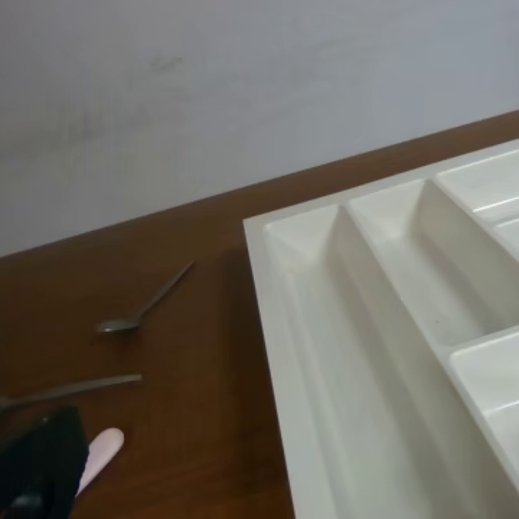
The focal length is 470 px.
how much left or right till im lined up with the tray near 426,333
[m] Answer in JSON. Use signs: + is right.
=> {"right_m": 0.066}
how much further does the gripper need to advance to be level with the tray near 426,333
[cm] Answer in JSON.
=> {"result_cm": 15.0}
